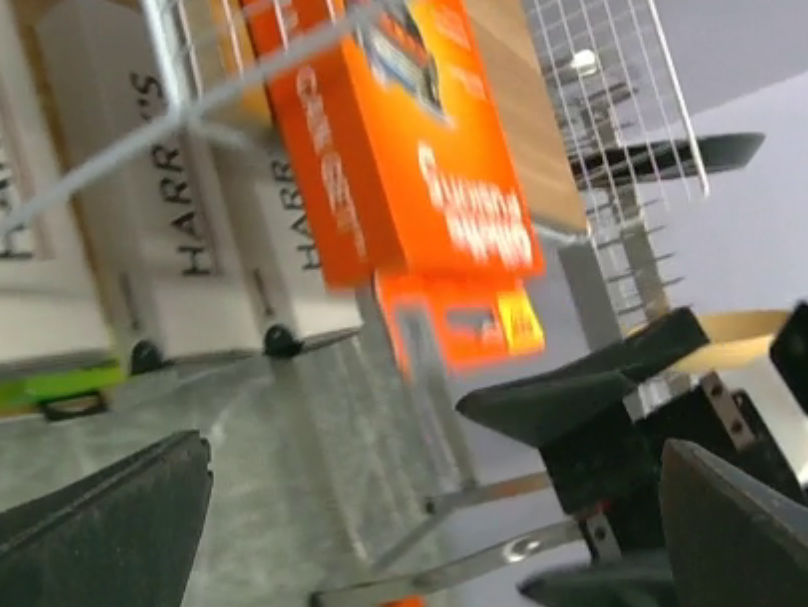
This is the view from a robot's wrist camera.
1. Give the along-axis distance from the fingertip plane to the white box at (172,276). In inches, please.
6 in.
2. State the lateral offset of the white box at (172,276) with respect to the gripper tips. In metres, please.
Left 0.12 m.
